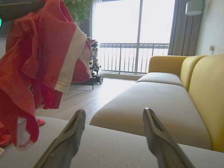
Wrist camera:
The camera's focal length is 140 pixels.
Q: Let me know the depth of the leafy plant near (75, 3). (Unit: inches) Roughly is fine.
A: The leafy plant near (75, 3) sits about 133 inches away.
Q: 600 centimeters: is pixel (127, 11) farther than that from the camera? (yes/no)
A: no
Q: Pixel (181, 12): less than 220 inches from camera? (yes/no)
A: yes
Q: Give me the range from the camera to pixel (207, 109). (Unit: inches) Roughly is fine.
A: Maybe 29 inches.
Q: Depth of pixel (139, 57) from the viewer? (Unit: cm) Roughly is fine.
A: It's 418 centimeters away.
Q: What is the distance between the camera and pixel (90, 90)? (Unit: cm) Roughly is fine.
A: Looks like 269 centimeters.
